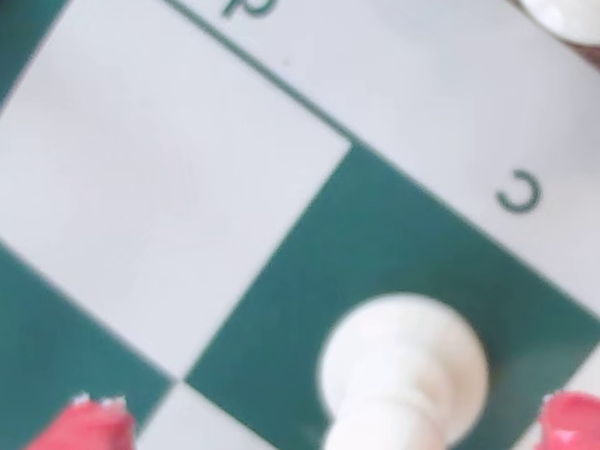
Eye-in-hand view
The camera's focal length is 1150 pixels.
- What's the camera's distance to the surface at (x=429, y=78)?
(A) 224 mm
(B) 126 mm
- (B) 126 mm
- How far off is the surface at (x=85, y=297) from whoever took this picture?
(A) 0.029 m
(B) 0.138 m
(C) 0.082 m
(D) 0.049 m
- (B) 0.138 m
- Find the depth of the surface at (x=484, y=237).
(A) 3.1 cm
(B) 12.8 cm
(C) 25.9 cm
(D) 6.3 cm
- (B) 12.8 cm
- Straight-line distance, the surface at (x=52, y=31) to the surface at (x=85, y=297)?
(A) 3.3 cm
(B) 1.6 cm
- (A) 3.3 cm
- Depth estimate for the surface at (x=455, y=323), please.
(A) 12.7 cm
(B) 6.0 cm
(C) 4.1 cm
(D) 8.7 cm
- (A) 12.7 cm
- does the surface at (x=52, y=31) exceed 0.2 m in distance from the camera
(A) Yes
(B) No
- (B) No
